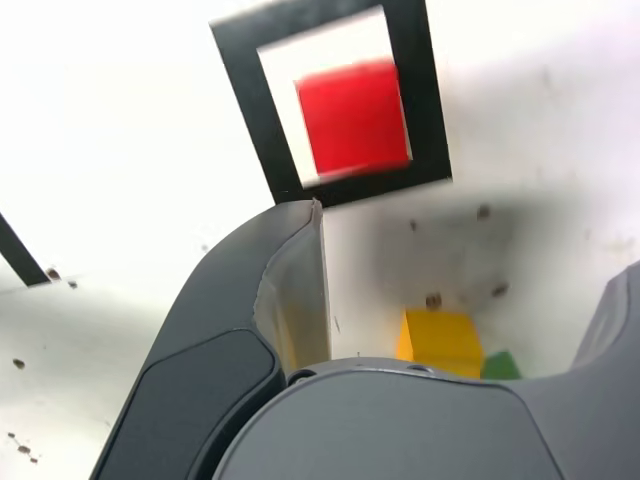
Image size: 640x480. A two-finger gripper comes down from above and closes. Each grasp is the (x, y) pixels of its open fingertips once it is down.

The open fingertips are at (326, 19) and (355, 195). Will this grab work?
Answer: Yes

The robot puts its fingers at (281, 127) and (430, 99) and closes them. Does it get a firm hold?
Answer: Yes

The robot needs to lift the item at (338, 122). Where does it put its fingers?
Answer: [[290, 128], [420, 99]]

